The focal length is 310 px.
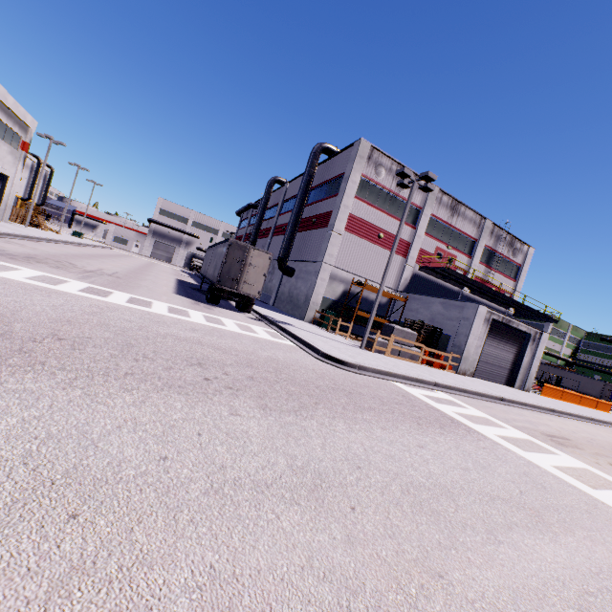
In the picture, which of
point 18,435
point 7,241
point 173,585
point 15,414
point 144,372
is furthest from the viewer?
point 7,241

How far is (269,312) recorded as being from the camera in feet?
73.9

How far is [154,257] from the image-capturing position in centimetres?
7806

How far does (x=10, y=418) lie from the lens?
303 cm

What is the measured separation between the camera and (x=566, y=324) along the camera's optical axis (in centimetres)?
7138

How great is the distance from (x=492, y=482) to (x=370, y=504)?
10.0 feet

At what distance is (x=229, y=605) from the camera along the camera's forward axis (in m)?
1.95

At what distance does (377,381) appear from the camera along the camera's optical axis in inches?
427

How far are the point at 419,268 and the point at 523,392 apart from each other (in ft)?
41.5

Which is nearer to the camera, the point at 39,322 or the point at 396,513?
the point at 396,513

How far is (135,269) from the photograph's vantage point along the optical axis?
87.5ft

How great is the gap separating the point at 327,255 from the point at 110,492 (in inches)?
884

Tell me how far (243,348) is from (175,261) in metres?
78.7

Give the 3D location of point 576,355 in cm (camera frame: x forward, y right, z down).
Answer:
(7512, 6632, 1209)

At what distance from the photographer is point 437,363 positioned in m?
19.6

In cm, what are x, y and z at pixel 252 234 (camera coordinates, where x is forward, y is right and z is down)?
(4028, -699, -938)

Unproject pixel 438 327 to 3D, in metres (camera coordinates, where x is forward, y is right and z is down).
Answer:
(22.78, 9.86, 1.60)

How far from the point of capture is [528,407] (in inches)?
636

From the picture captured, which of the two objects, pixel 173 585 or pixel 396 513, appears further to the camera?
pixel 396 513

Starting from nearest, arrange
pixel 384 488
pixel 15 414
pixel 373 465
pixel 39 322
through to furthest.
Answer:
pixel 15 414
pixel 384 488
pixel 373 465
pixel 39 322

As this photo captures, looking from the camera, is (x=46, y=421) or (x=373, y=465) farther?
(x=373, y=465)

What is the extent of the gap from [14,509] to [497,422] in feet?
39.6

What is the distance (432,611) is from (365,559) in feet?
1.87
